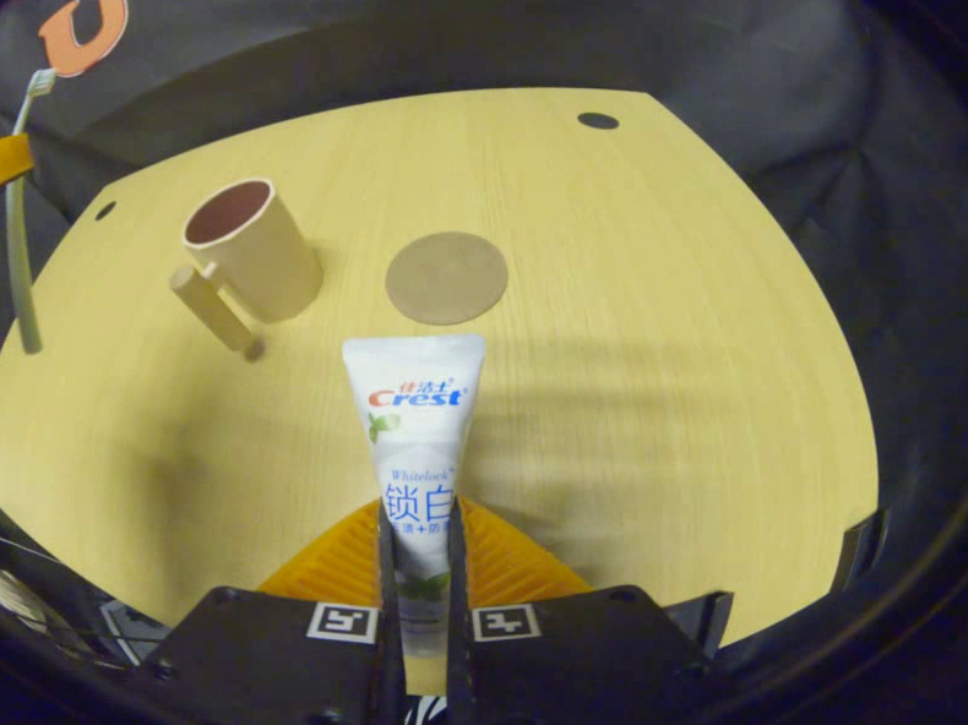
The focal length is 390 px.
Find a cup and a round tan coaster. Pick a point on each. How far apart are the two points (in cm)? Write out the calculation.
Cup: at (245, 241), depth: about 21.0 cm
Round tan coaster: at (446, 278), depth: about 29.3 cm
Offset across the image: about 12.3 cm
Depth offset = 29.3 - 21.0 = 8.3 cm
Straight-line distance = sqrt(offset across the image^2 + depth offset^2) = sqrt(12.3^2 + 8.3^2) = 14.8 cm
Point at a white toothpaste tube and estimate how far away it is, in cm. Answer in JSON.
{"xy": [413, 374], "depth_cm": 11.7}
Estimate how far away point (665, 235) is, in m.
0.291
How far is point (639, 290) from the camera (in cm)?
26.3
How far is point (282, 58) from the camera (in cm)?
44.2
